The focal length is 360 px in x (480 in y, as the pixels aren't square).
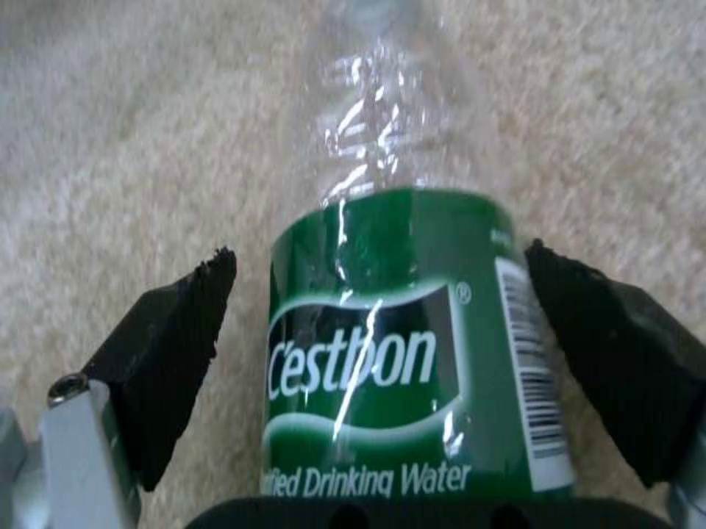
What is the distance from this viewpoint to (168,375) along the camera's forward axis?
0.083 meters

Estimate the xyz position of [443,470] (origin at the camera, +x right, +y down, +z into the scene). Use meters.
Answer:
(0.018, 0.032, 0.074)

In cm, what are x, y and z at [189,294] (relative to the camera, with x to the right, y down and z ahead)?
(-4.4, 0.6, 9.4)

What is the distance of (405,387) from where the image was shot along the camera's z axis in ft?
0.256

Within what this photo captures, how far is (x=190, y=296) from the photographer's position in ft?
0.310

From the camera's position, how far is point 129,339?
0.079m

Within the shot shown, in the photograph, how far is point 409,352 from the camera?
80 mm

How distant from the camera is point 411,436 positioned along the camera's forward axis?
0.075 m

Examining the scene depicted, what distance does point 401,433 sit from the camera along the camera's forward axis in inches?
2.98

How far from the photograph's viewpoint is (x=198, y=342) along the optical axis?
3.89 inches

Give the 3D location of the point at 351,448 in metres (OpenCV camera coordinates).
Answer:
(-0.001, 0.030, 0.077)

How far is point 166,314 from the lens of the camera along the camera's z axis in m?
0.085
